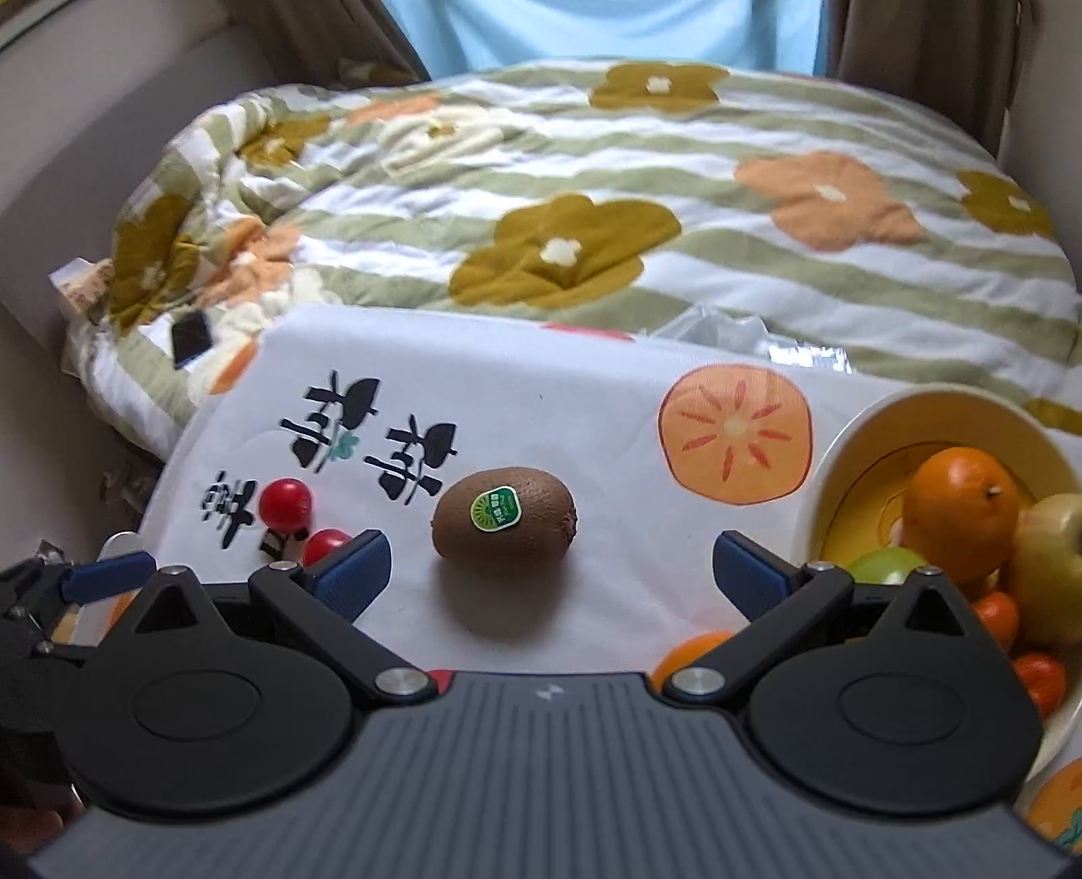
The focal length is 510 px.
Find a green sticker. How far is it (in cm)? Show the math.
Position in the image: (494, 511)
Edges: (471, 518), (518, 502)
Apparent size = √((518 − 471)² + (518 − 502)²) = 50 px
Real size ≈ 2.1 cm
Distance from the camera = focal length × real size ÷ apparent size = 510 × 2.1 ÷ 50 = 21.4 cm
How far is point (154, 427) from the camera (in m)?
0.60
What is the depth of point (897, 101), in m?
0.75
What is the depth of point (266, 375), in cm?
32.4
